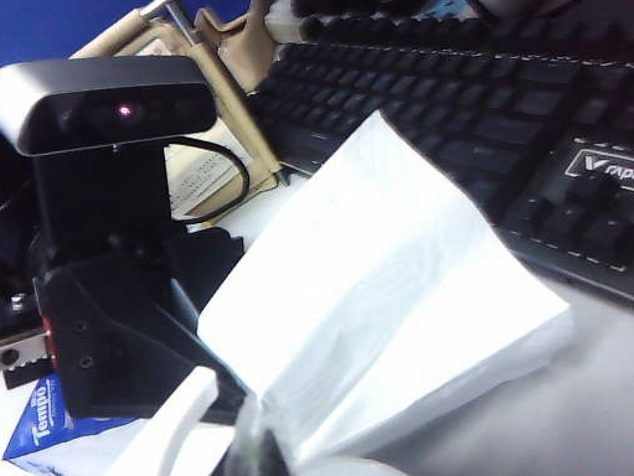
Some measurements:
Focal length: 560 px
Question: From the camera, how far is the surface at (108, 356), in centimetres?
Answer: 20.4 cm

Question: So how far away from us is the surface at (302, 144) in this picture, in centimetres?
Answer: 39.8 cm

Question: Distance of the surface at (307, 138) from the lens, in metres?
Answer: 0.398 m

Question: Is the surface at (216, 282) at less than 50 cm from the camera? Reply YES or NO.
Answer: YES

